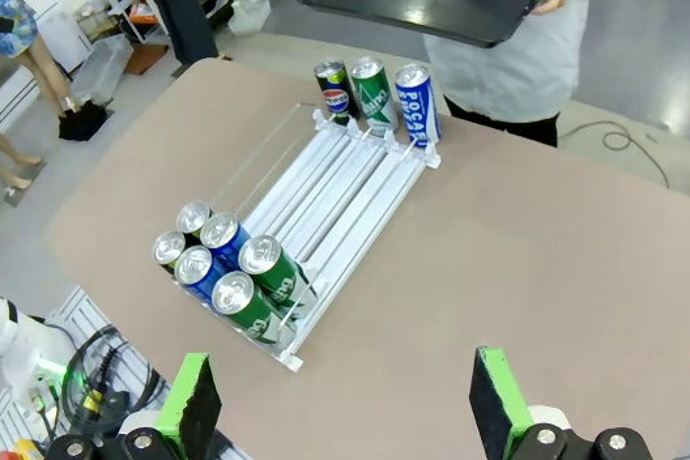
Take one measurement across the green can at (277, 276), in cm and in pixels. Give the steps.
Physical span: about 4.8 cm
Opposite edges: (264, 289), (293, 261)
Apparent span = sqrt((293 - 264)^2 + (289 - 261)^2) = 40 px
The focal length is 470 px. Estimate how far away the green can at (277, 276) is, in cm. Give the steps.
Distance = focal length * physical span / apparent span = 470 * 4.8 / 40 = 56.4 cm
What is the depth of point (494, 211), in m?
0.641
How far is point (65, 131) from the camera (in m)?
2.700
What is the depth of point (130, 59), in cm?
303.0
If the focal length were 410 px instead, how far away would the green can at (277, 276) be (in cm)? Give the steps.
Distance = focal length * physical span / apparent span = 410 * 4.8 / 40 = 49.2 cm
